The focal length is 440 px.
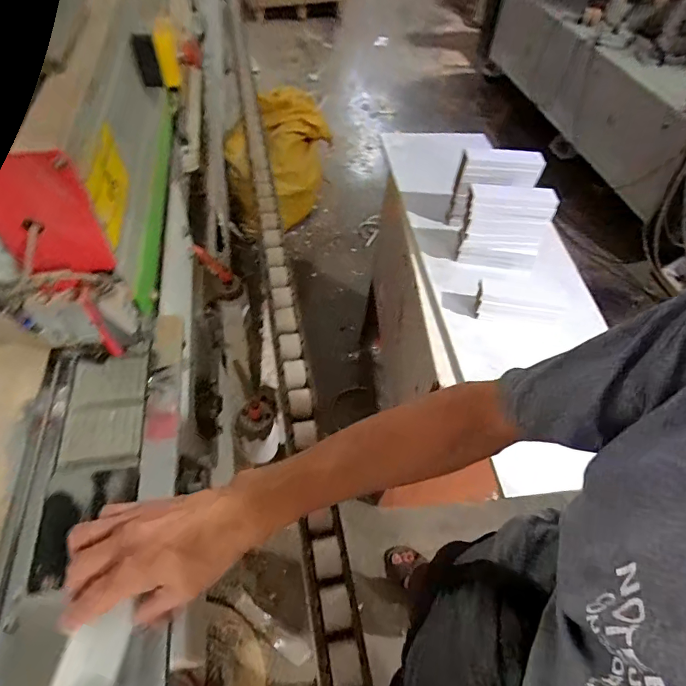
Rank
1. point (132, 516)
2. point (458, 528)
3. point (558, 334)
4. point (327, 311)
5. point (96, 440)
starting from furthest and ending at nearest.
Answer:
point (327, 311), point (458, 528), point (558, 334), point (96, 440), point (132, 516)

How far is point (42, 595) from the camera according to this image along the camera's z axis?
36.6cm

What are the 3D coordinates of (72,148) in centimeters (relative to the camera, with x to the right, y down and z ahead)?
(-22.0, -15.8, 35.4)

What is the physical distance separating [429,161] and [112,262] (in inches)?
38.03

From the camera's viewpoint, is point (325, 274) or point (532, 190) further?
point (325, 274)

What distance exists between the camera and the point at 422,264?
85.1 centimetres

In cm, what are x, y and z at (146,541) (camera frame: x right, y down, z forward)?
(-14.2, 14.3, 31.3)

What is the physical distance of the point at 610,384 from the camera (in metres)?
0.279

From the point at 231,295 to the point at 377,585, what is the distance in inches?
35.17

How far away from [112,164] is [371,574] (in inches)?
45.95

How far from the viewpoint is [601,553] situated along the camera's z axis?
26.4 cm

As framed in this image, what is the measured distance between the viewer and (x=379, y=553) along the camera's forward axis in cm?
124.7

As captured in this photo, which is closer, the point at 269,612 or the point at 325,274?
the point at 269,612

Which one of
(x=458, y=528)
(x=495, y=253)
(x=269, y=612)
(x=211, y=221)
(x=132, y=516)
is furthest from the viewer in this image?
(x=211, y=221)

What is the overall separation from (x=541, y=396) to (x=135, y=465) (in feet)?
1.244

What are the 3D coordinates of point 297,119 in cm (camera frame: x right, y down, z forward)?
(-20.3, -99.5, 193.8)

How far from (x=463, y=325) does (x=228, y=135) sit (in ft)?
5.021

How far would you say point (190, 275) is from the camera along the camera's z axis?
0.771m

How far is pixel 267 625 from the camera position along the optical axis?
3.721 ft

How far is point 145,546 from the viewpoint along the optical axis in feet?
1.020

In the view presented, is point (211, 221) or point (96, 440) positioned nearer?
point (96, 440)

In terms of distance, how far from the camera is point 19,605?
1.174 feet

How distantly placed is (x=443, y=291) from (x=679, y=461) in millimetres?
626
